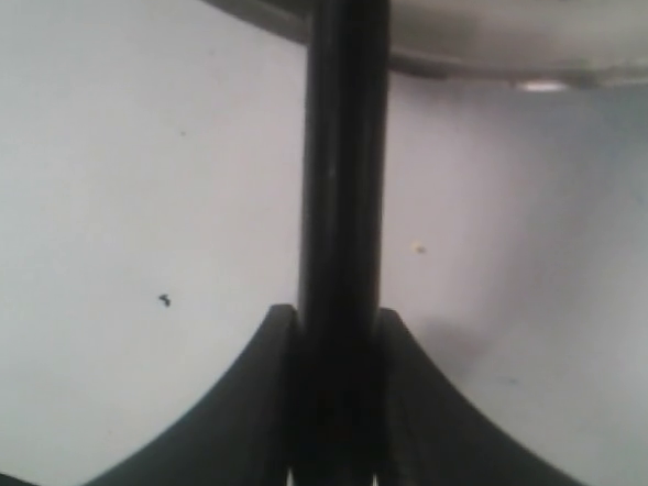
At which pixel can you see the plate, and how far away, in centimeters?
(509,31), 11.8 centimeters

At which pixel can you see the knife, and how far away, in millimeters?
(341,151), 93 millimeters

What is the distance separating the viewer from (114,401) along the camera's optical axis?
0.17 meters

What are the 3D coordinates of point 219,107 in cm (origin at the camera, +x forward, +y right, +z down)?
(13.1, -2.5, -3.3)

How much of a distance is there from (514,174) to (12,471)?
0.18 m

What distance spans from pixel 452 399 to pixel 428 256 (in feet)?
0.22

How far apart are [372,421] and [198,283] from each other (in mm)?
72

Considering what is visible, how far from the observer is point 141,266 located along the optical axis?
0.488 ft

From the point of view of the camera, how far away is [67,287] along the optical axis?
15.3 cm

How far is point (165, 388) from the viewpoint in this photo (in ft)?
0.54

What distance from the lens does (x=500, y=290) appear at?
0.473ft

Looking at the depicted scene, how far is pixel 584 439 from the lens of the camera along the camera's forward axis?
0.16 metres

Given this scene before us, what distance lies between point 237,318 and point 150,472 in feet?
0.30

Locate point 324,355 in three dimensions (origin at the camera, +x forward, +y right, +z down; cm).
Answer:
(9.5, 0.0, 2.0)

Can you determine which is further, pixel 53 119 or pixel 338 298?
pixel 53 119

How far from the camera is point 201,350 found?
0.518 ft

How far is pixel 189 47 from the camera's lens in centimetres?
12.6

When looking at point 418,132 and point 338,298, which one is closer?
point 338,298
